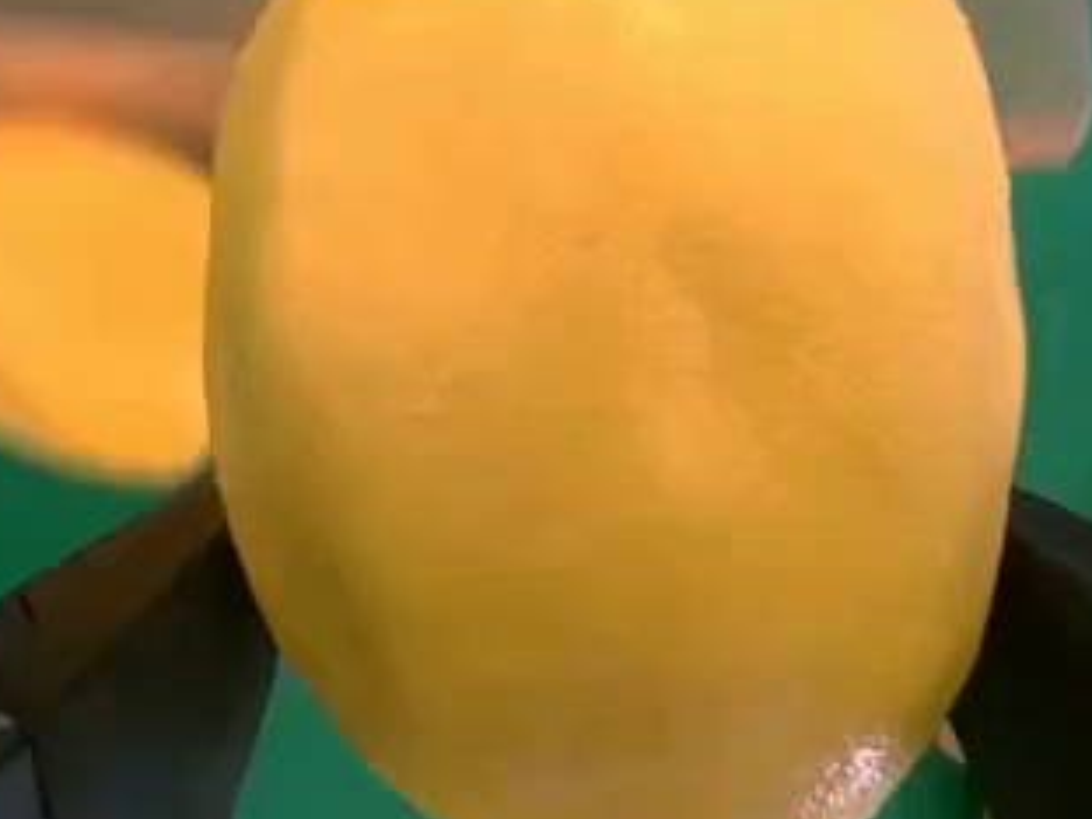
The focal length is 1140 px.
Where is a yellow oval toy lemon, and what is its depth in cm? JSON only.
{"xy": [624, 337], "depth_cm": 7.3}
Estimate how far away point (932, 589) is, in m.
0.078
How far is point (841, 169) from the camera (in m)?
0.072
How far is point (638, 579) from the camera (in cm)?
7.4
